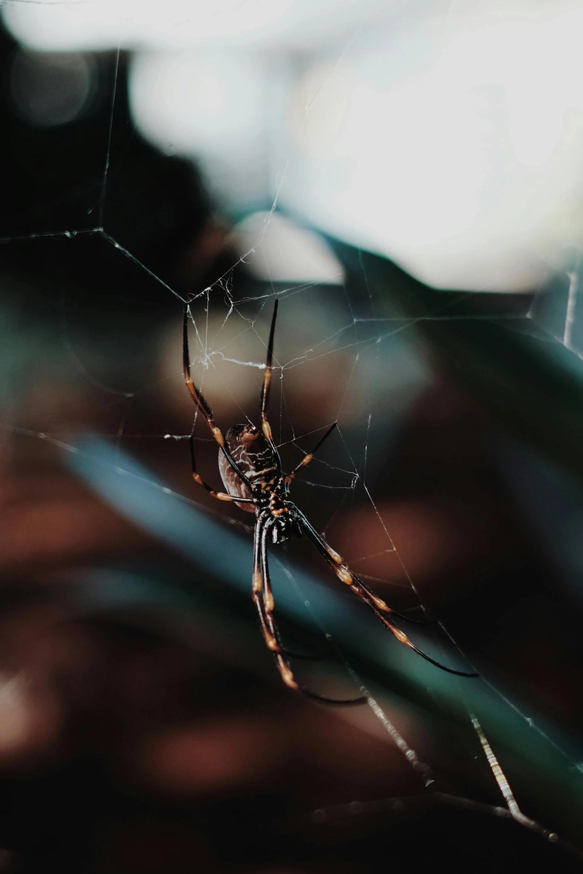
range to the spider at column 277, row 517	4.5 inches
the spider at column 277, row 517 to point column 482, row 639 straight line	2.4 inches
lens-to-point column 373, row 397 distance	5.9 inches
